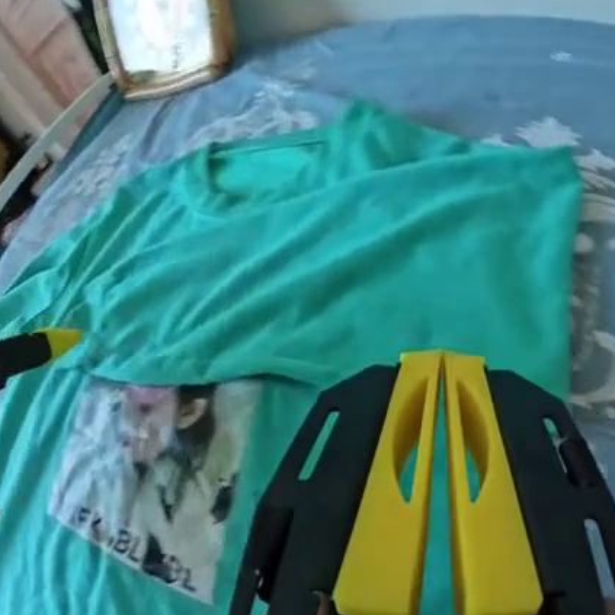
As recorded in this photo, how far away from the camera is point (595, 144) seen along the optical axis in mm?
285

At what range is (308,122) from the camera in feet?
1.596

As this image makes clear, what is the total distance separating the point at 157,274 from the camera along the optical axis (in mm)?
427

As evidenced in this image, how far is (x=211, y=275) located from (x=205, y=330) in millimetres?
72

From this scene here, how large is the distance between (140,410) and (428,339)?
0.255 meters

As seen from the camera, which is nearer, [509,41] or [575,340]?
[575,340]

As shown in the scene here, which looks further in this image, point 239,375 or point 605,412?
point 239,375

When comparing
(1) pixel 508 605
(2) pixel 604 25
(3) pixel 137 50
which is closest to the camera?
(1) pixel 508 605

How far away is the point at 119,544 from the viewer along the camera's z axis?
0.284 meters

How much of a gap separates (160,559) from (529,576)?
294 millimetres

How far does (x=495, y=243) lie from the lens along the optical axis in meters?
0.259

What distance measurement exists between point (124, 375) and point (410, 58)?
1.640ft

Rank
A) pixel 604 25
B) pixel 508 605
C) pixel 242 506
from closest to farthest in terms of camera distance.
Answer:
1. pixel 508 605
2. pixel 242 506
3. pixel 604 25

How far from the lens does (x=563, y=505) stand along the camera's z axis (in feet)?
0.192

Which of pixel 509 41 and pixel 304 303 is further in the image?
pixel 509 41

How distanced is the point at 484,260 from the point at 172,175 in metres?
0.435

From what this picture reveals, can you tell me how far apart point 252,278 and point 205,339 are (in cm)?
6.4

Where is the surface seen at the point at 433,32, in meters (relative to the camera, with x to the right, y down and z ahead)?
(0.154, -0.411, 0.512)

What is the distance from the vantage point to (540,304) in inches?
8.78

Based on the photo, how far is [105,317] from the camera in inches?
17.23

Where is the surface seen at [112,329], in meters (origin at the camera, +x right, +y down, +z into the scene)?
(-0.209, 0.017, 0.421)

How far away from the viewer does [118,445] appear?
33.8cm

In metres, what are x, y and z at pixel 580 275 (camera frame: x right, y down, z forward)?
(0.181, -0.027, 0.231)
